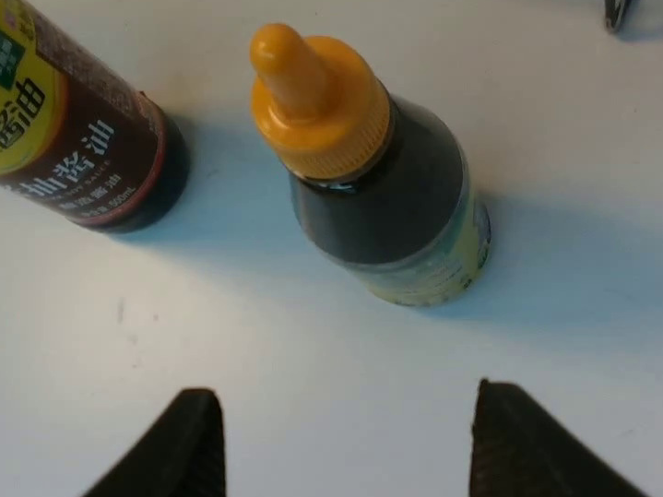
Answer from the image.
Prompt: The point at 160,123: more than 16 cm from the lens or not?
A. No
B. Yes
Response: B

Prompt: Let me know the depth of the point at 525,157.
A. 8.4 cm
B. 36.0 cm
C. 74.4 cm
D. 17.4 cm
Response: B

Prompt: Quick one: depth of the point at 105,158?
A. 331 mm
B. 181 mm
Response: A

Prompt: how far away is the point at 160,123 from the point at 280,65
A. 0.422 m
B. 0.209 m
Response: B

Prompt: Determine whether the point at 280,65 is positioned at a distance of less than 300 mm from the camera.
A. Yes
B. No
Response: A

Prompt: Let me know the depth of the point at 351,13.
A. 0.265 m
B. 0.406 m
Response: B

